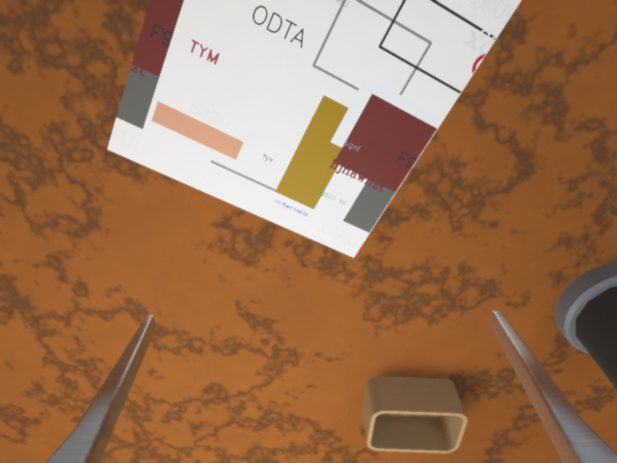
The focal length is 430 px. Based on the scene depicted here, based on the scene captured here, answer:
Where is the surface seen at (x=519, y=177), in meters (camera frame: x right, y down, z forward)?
(0.161, -0.041, 0.327)

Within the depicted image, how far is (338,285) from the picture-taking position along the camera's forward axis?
0.38 metres

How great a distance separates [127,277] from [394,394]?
0.884 feet

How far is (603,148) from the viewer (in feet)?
1.04

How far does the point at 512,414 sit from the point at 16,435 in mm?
543

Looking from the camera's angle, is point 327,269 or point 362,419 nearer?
point 327,269

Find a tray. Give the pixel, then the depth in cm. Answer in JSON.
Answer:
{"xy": [409, 425], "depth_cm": 44.3}

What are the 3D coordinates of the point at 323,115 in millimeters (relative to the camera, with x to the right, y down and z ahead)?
(11, -83, 305)

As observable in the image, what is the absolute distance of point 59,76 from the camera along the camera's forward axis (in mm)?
293

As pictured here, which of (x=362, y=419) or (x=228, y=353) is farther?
(x=362, y=419)

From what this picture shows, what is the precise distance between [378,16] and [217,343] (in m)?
0.31

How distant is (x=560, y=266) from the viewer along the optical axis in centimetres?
36.6

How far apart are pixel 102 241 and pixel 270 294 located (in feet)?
0.48

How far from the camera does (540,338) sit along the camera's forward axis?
40.4cm

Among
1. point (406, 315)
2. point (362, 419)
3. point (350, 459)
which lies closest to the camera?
point (406, 315)

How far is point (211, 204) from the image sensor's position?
0.34m

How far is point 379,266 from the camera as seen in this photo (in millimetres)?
366

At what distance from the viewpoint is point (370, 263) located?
0.36 meters
